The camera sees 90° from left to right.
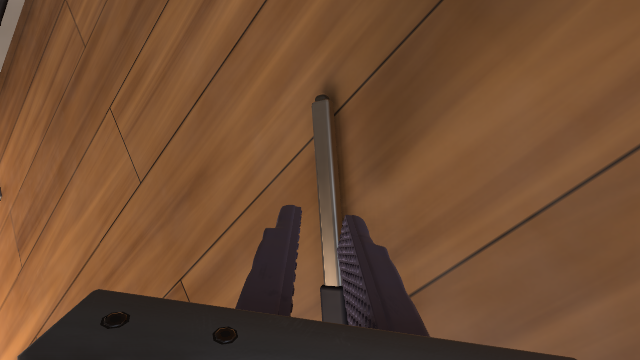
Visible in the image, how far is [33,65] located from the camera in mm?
551

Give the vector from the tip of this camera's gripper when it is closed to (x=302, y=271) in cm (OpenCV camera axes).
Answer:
(-1.2, 3.7, 4.8)

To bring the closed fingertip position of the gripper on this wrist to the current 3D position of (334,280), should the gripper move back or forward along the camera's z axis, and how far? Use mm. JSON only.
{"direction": "forward", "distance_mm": 22}

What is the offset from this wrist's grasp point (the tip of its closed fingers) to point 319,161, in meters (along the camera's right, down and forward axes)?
(0.000, -0.041, 0.031)

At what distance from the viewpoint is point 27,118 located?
558 mm

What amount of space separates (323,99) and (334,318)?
141 mm

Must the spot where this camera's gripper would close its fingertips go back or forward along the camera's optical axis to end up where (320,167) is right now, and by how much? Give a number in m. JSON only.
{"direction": "forward", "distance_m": 0.031}

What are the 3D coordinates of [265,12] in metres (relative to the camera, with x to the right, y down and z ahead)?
(-0.044, -0.135, 0.261)

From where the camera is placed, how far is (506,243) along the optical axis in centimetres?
16.4

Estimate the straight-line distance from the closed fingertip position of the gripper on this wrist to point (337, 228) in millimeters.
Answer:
27

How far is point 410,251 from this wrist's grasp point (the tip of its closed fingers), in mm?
55

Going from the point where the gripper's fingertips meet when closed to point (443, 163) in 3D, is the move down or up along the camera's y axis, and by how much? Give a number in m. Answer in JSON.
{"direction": "up", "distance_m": 0.038}

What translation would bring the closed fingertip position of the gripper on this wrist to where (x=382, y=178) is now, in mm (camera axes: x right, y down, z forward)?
(39, -29, 18)

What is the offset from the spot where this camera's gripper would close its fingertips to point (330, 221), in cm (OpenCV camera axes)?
(0.7, -0.2, 2.5)

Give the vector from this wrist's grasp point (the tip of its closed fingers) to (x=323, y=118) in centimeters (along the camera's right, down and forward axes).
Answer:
(0.3, -6.9, 3.1)

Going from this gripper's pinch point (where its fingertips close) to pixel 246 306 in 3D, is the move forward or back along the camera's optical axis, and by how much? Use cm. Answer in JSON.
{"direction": "back", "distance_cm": 9.5}

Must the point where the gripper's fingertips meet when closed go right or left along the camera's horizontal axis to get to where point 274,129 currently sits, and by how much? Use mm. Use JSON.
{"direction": "left", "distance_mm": 35}

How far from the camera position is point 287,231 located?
0.462ft
